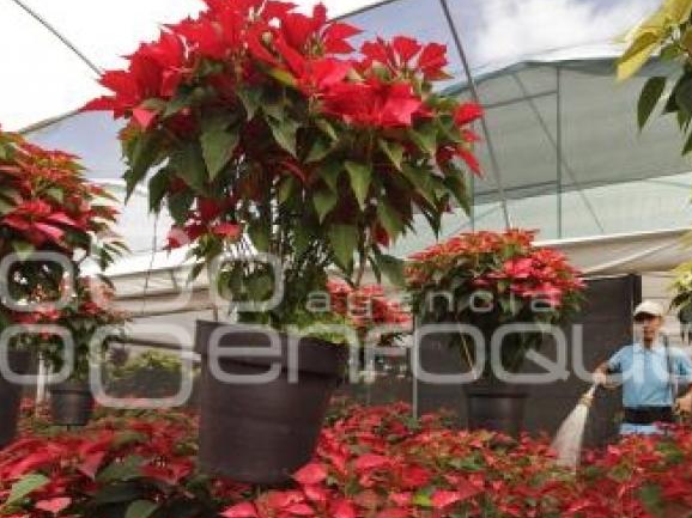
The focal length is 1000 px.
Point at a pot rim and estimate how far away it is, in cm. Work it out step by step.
Pixel: (289, 345)
Opposite edges: (195, 334), (346, 361)
Apparent size = √((346 − 195)² + (361 − 334)²) = 153 px
Physical size ≈ 29.1 cm
Depth = focal length × physical size / apparent size = 1000 × 29.1 / 153 = 190.2 cm
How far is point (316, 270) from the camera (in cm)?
206.5
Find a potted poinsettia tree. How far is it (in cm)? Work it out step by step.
Pixel: (283, 190)
Opposite edges: (265, 481), (293, 7)
Apparent size = √((293 − 265)² + (481 − 7)²) = 475 px
Physical size ≈ 90.4 cm
Depth = focal length × physical size / apparent size = 1000 × 90.4 / 475 = 190.3 cm
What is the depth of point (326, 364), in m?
1.921
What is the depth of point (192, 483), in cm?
193.6
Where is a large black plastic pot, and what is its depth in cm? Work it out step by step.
Pixel: (261, 407)
Opposite edges: (238, 480), (281, 334)
Apparent size = √((281 − 238)² + (480 − 334)²) = 152 px
Physical size ≈ 29.0 cm
Depth = focal length × physical size / apparent size = 1000 × 29.0 / 152 = 190.8 cm
